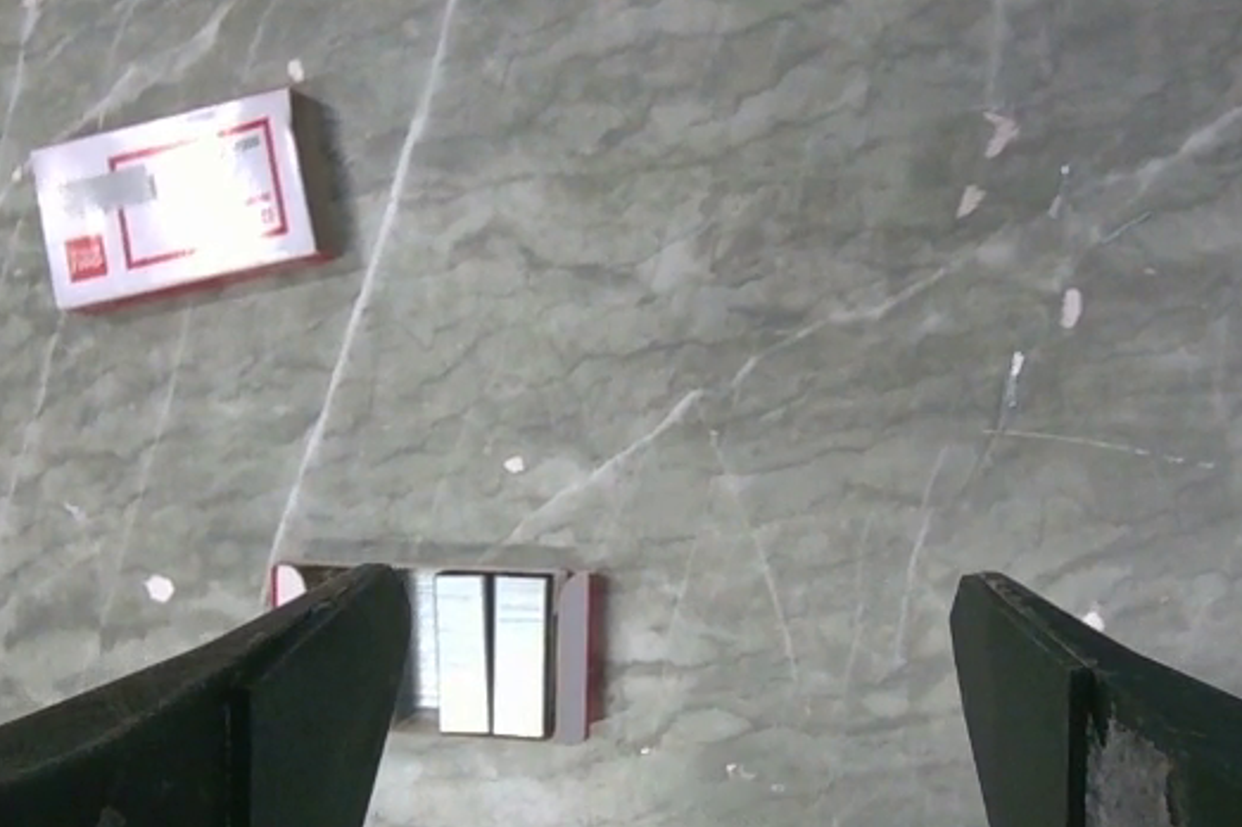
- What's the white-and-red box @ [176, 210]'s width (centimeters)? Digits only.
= 3.9
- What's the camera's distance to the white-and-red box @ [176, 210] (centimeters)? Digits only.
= 23.9
